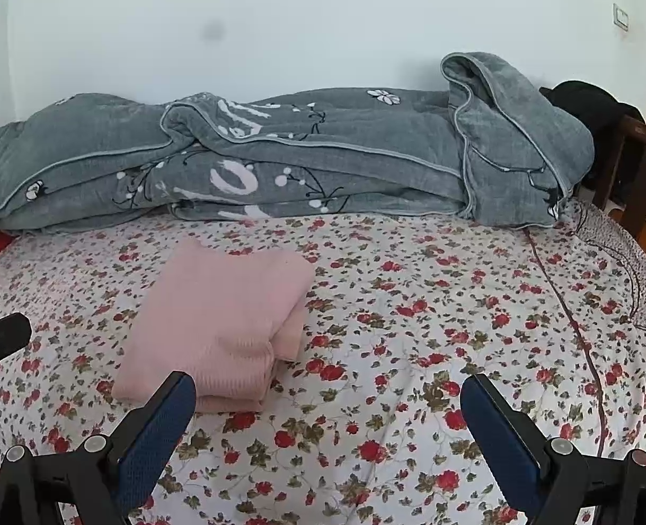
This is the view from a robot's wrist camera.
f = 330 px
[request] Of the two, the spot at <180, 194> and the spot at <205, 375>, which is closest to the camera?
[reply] the spot at <205, 375>
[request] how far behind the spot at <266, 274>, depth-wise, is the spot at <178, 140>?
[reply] 22.5 cm
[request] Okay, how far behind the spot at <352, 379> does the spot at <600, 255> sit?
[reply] 18.0 cm
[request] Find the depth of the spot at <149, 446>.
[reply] 7.3 cm
